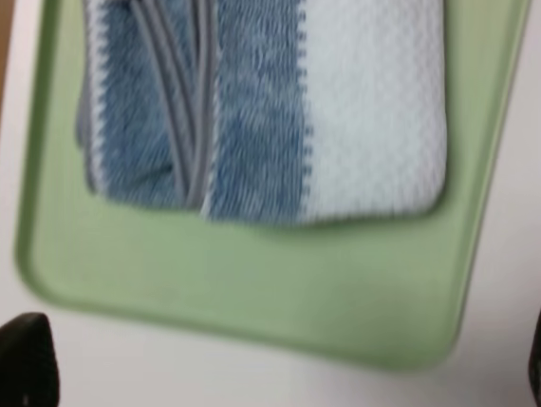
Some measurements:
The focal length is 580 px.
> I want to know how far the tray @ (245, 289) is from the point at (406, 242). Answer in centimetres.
9.8
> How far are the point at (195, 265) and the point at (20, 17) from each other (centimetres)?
17.5
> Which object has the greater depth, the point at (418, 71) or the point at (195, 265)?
point at (195, 265)
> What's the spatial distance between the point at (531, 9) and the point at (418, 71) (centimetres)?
9.9
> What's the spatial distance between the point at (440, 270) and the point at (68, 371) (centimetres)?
23.3
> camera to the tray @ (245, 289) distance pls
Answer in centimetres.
34.4
